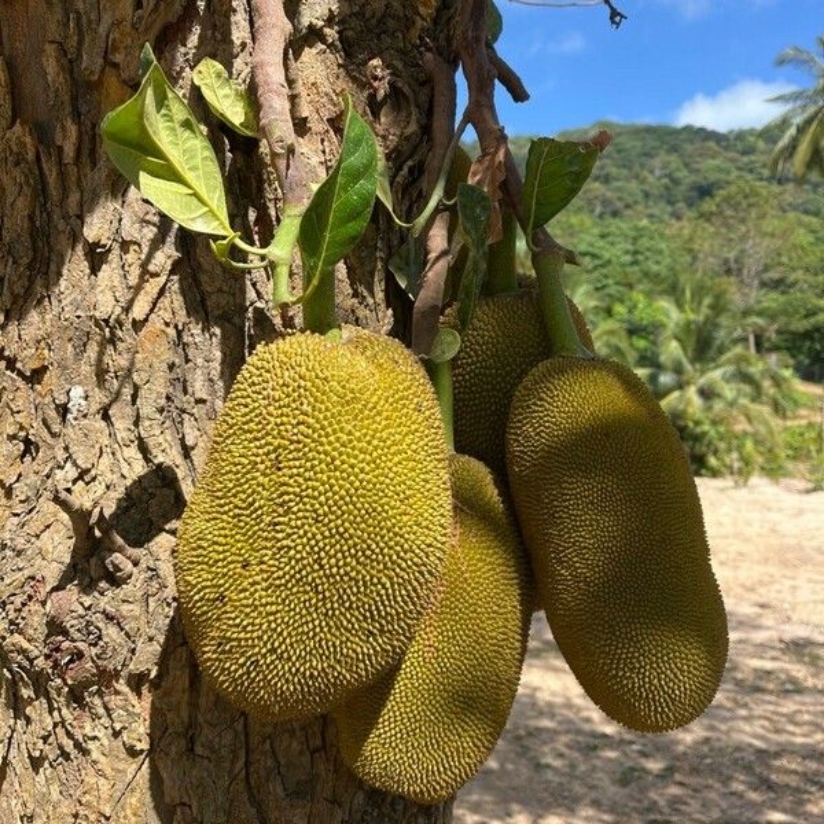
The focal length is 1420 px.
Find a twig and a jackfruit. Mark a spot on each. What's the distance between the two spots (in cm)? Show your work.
Twig: pixel (440, 223), depth ~ 140.8 cm
Jackfruit: pixel (315, 523), depth ~ 124.5 cm
Gap in the image plane ~ 30.6 cm
Depth gap = 140.8 - 124.5 = 16.3 cm
Total distance = sqrt(gap in the image plane**2 + depth gap**2) = sqrt(30.6**2 + 16.3**2) = 34.7 cm
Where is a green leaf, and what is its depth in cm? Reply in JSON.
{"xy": [341, 201], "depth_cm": 128.3}
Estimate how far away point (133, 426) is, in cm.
134.8
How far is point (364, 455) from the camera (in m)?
1.254
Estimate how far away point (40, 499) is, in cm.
135.7
